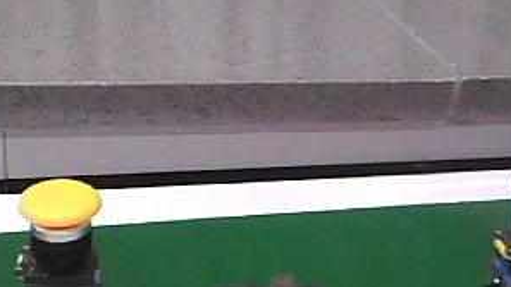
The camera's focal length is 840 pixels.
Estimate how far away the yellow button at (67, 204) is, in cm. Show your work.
Actual size: about 3.8 cm
Edge pixels: (19, 204), (100, 204)
Size in pixels = 100 - 19 = 81 px
Depth = focal length * actual size / size in pixels = 840 * 3.8 / 81 = 39.4 cm
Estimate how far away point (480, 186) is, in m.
0.74
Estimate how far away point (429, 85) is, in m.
0.71
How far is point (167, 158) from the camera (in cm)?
69.9
